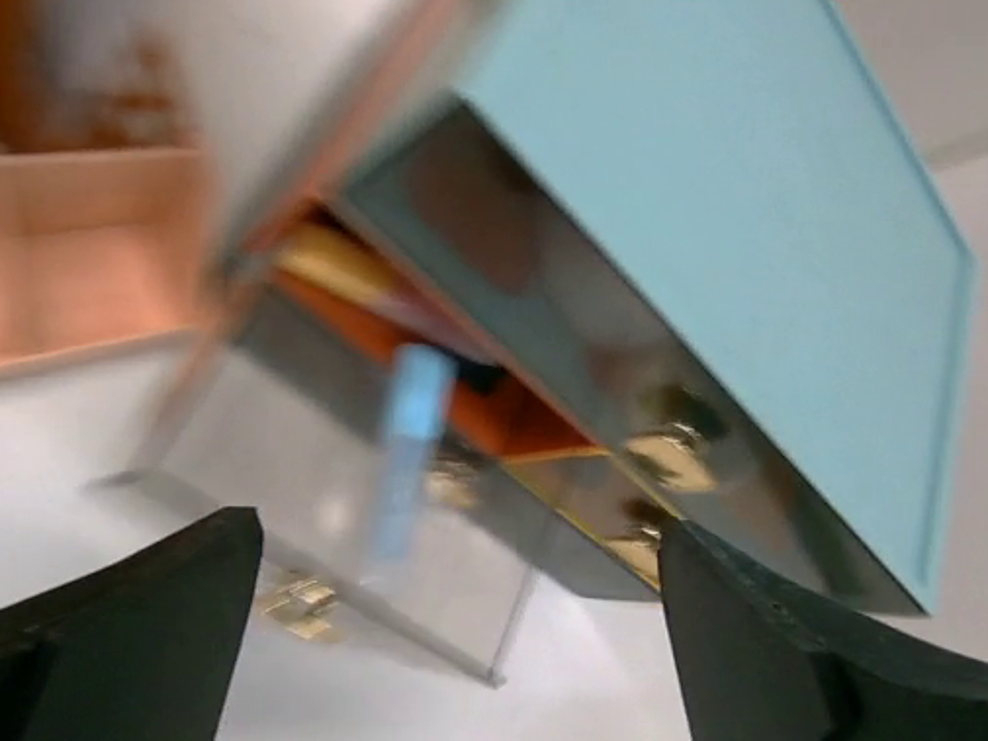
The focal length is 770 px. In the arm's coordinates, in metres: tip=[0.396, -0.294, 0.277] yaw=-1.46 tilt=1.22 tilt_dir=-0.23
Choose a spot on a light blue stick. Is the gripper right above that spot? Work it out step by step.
Light blue stick: pixel (411, 452)
Going straight down, the gripper lands at: (74, 567)
Error right in the image: about 0.107 m
Error up in the image: about 0.054 m
Image right, in the arm's axes = (cos(yaw), sin(yaw)) = (cos(-1.46), sin(-1.46)) = (0.111, -0.994)
Image up, in the arm's axes = (-sin(yaw), cos(yaw)) = (0.994, 0.111)
Move = error right * image right + error up * image up = 0.107 * (0.111, -0.994) + 0.054 * (0.994, 0.111) = (0.066, -0.100) m
Goal = tip + move = (0.396, -0.294) + (0.066, -0.100) = (0.462, -0.394) m
Length of the move = sqrt(0.066^2 + (-0.100)^2) = 0.120 m
Lined up (within 0.02 m)? 0.120 >= 0.02, so no
